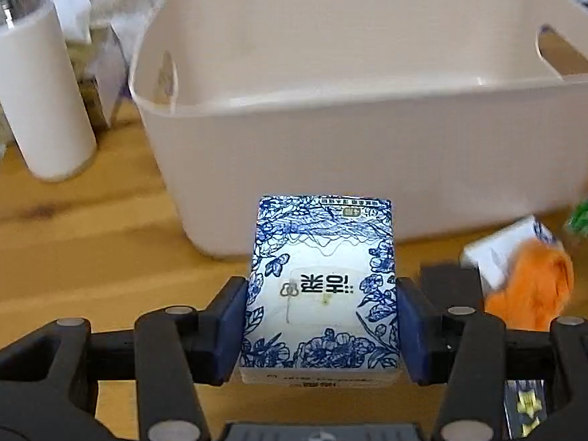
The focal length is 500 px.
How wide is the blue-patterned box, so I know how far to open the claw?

0.042 m

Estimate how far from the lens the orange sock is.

0.234 m

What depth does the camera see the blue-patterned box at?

0.144 m

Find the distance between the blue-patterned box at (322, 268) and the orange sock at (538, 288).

0.146 m

